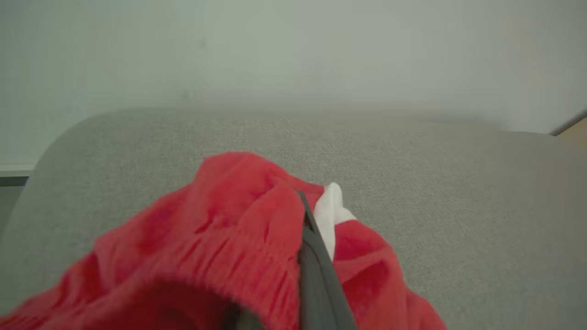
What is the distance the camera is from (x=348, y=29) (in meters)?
0.292

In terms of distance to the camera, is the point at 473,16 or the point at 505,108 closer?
the point at 473,16

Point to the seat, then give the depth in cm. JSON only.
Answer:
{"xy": [458, 183], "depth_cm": 26.1}

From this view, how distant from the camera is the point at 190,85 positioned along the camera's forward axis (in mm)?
334

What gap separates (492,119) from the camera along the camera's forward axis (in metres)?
0.464

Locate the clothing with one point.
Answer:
(220, 228)

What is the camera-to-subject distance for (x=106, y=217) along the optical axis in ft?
0.539

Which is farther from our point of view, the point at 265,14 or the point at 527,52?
the point at 527,52

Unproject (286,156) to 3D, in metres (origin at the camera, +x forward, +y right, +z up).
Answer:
(0.213, -0.005, 0.026)

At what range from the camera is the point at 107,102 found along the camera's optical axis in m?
0.339

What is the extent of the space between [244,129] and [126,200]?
0.398ft

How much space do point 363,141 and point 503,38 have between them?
29.8cm

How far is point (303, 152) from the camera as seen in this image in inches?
8.62

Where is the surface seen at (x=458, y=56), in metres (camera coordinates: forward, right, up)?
(0.334, 0.262, 0.200)

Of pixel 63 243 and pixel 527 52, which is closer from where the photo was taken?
pixel 63 243

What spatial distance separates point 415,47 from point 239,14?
252mm

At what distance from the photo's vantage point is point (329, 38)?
0.982 feet

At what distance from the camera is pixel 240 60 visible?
0.311 metres

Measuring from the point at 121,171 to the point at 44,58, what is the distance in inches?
9.72
